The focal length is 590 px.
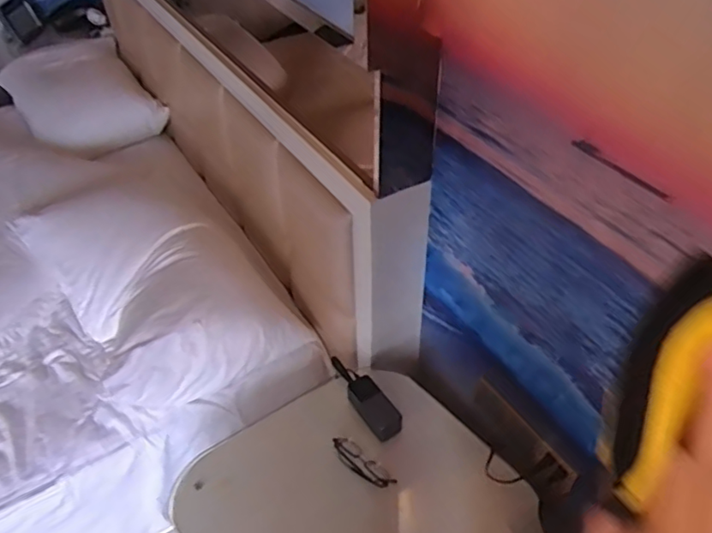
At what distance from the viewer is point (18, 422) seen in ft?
4.137

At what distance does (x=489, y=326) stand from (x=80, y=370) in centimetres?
91.7

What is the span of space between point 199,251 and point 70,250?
0.407 meters

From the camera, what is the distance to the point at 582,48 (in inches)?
26.24

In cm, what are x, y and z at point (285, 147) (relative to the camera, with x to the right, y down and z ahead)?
(-14.6, -24.7, 123.7)

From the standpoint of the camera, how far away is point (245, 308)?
1274 millimetres

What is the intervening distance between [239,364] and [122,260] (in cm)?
43.3

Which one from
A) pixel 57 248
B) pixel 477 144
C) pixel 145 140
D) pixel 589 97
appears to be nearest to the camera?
pixel 589 97

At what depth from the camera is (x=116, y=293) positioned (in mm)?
1406

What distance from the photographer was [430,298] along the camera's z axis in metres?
1.215

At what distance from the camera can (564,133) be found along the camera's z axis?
720 millimetres

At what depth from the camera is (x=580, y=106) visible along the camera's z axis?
69.0cm

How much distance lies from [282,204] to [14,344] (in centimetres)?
69.2

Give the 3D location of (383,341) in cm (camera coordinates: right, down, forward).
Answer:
(5.7, 15.6, 122.3)

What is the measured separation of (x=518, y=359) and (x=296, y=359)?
0.517 m

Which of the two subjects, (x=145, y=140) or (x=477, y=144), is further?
(x=145, y=140)

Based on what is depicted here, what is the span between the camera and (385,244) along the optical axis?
3.627 ft

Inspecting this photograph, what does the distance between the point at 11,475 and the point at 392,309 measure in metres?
0.816

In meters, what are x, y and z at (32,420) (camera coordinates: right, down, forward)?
(-0.681, 0.325, 1.258)

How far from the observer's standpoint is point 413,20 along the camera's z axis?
84.2cm

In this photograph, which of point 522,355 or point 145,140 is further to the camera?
point 145,140

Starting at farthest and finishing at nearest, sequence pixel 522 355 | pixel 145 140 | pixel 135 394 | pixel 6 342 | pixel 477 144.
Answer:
pixel 145 140 → pixel 6 342 → pixel 135 394 → pixel 522 355 → pixel 477 144

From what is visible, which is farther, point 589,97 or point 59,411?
point 59,411
